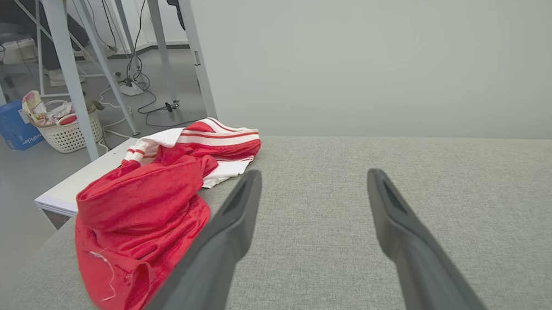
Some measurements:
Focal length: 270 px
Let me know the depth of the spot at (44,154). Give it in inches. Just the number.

49.9

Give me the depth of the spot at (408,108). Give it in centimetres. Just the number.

61.8

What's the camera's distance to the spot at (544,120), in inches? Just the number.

21.9

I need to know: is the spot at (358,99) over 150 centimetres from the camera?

Nope

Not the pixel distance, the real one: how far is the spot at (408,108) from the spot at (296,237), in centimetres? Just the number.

49.6

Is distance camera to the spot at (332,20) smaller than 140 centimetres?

Yep

